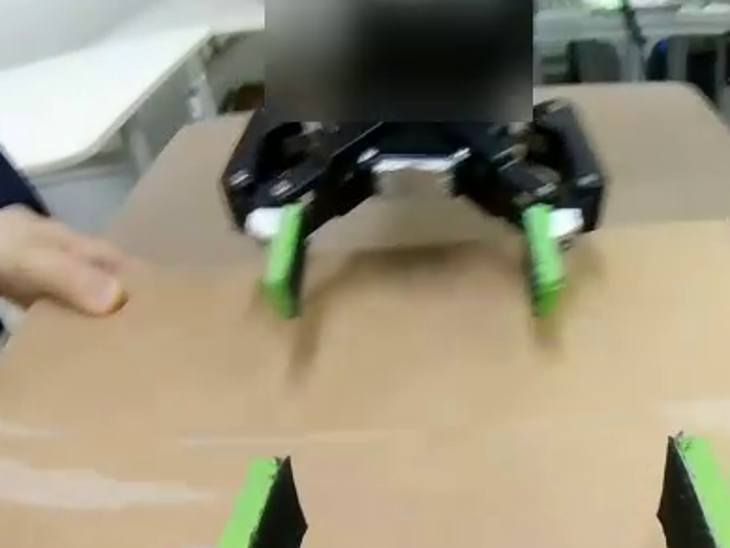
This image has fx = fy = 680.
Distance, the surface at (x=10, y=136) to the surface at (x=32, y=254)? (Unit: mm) 721 millimeters
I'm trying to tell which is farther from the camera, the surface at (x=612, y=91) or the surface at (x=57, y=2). the surface at (x=57, y=2)
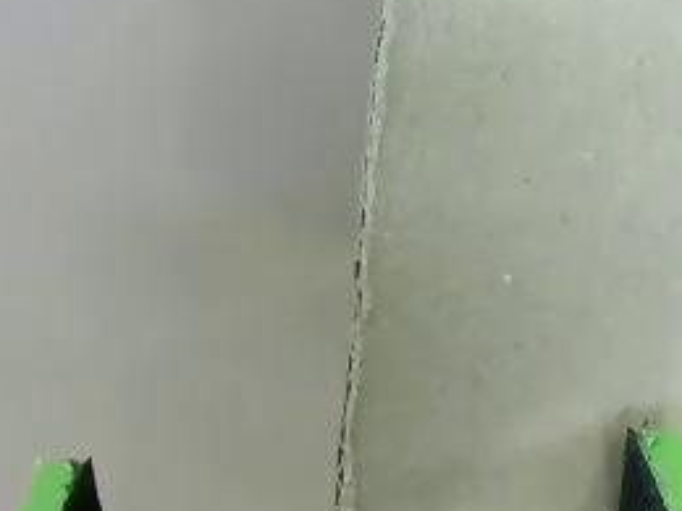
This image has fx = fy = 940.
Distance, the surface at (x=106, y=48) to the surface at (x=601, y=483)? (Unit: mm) 200 millimeters
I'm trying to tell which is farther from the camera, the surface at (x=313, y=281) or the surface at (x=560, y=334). the surface at (x=313, y=281)
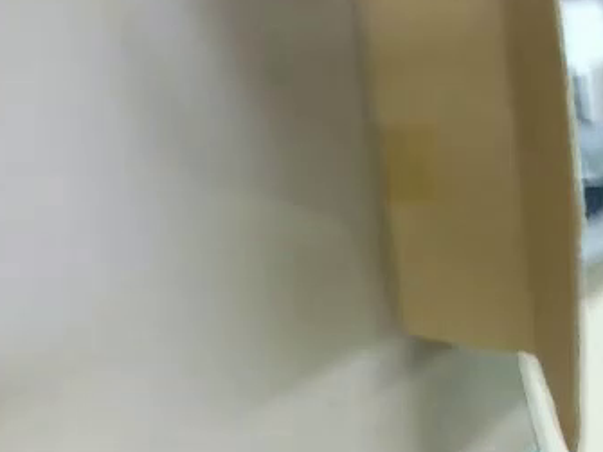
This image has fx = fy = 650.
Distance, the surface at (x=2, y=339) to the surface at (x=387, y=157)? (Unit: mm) 256 millimeters
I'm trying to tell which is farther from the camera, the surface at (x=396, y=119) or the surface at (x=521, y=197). the surface at (x=396, y=119)
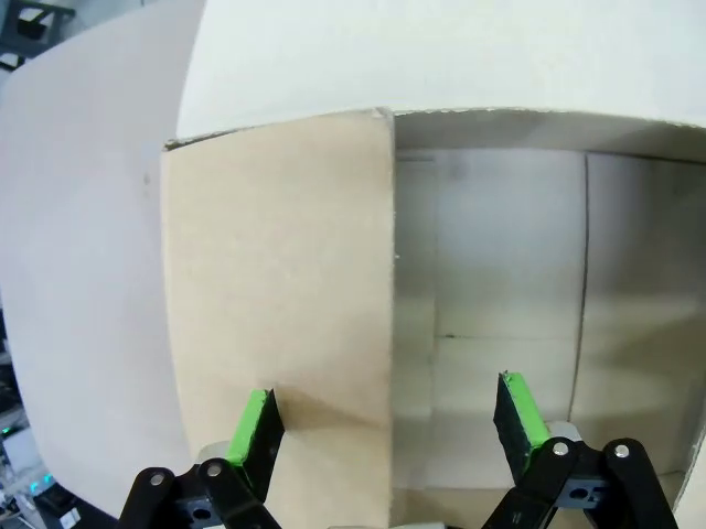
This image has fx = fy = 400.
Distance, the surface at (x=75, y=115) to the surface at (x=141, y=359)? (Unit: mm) 256 millimeters
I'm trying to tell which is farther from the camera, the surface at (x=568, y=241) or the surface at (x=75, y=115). the surface at (x=75, y=115)
